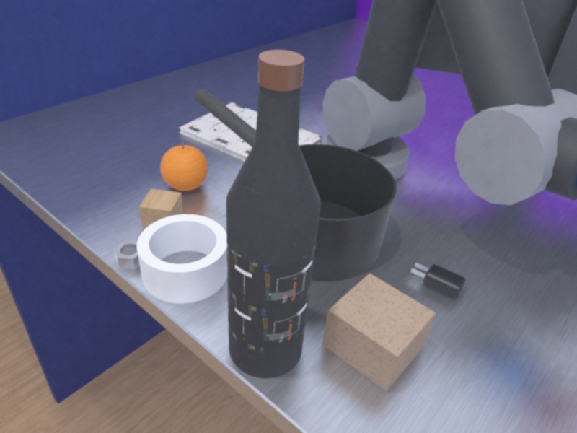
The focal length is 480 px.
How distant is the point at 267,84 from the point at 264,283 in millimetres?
159

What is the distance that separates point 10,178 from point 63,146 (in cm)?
11.0

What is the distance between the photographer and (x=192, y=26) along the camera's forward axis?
1.063 metres

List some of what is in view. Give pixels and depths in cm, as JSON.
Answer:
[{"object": "plug", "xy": [441, 279], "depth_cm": 56.6}, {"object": "box", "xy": [377, 330], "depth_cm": 45.4}, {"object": "cube", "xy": [159, 206], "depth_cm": 60.8}]

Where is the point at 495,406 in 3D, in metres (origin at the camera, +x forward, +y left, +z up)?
(0.460, -0.197, -0.182)

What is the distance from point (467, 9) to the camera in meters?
0.526

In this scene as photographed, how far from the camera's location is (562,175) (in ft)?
1.628

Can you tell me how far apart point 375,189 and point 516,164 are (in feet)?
0.599

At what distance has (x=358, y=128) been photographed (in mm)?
708

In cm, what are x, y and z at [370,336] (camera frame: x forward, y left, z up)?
(44.7, -7.6, -11.2)

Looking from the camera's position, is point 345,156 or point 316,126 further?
point 316,126

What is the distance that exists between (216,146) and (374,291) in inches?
16.90

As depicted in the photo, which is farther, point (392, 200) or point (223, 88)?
point (223, 88)

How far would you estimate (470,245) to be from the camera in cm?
65.3

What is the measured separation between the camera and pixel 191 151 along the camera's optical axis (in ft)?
2.243

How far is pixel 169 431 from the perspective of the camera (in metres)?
1.228

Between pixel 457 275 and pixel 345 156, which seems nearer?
pixel 457 275

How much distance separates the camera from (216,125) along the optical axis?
0.862 m
